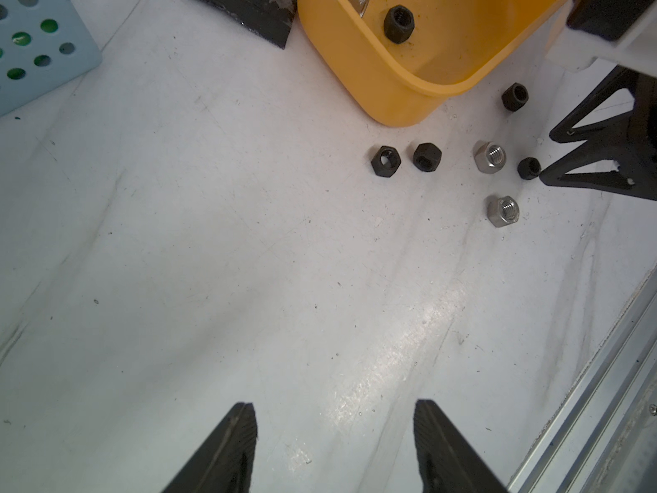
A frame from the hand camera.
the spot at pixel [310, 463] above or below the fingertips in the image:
below
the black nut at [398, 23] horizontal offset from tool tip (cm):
right: 6.3
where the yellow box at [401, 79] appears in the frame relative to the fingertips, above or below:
above
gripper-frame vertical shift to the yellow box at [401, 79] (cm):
up: 9.8
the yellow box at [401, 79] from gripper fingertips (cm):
18.0
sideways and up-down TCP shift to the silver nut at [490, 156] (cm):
right: 15.5, up: 4.4
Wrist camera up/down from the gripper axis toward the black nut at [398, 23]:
up
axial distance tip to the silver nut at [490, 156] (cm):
21.0
